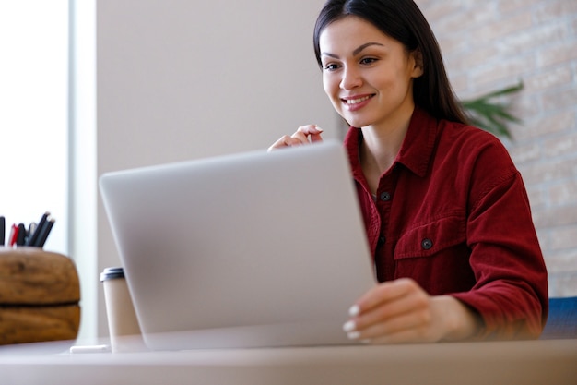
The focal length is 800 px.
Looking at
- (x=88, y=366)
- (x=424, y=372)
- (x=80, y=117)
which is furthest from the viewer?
(x=80, y=117)

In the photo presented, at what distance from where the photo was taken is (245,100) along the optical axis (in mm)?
3061

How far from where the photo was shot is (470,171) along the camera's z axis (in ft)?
4.34

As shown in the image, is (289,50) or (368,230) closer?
(368,230)

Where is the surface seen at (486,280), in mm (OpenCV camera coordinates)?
(279, 124, 1124)

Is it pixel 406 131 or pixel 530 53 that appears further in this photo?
pixel 530 53

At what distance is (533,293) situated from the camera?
42.8 inches

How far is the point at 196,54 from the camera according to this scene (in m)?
2.92

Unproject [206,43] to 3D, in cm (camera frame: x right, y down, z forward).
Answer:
(-31, -55, 296)

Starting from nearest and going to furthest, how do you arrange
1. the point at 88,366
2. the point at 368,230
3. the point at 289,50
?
the point at 88,366
the point at 368,230
the point at 289,50

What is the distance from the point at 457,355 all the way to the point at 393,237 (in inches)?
37.8

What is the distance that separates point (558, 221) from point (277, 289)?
2.28 meters

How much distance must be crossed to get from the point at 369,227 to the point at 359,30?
35cm

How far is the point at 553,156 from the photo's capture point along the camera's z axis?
2867mm

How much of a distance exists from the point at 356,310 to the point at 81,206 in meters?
2.07

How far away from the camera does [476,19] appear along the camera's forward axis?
3.11 meters

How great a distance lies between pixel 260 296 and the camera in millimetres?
782

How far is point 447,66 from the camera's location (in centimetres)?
322

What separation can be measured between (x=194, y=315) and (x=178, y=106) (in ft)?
6.85

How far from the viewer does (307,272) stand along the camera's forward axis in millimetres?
751

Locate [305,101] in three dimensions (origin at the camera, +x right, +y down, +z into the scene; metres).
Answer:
(0.07, -0.37, 3.26)

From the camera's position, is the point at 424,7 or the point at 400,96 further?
the point at 424,7

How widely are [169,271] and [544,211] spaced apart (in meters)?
2.31
